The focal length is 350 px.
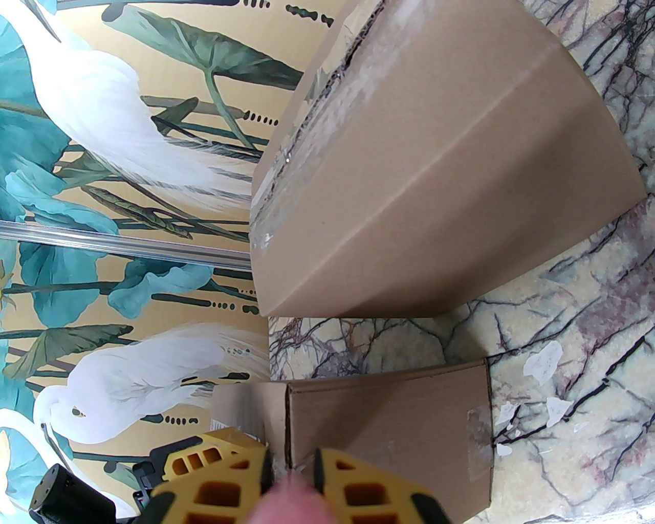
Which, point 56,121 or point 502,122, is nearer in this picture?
point 502,122

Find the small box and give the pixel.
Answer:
(389, 424)

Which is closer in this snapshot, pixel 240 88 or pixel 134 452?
pixel 240 88

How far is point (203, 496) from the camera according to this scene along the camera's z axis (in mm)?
66

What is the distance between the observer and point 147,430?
628 millimetres

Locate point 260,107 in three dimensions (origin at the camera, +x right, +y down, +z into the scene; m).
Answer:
(-0.051, -0.232, 0.464)

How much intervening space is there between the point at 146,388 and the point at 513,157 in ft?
2.51

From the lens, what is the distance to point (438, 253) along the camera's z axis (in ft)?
0.51

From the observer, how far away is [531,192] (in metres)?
0.11

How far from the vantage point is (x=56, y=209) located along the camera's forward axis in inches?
24.69

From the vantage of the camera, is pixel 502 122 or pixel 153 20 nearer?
pixel 502 122

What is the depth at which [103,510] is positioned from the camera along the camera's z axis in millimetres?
178

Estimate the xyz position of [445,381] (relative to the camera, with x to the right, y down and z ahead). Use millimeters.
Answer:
(101, 78, 203)

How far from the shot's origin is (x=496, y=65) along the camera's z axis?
0.07 m

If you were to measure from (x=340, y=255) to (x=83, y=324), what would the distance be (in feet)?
2.42

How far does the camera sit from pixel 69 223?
0.69 meters

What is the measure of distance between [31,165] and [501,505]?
2.765 ft

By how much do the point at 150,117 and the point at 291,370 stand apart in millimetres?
493
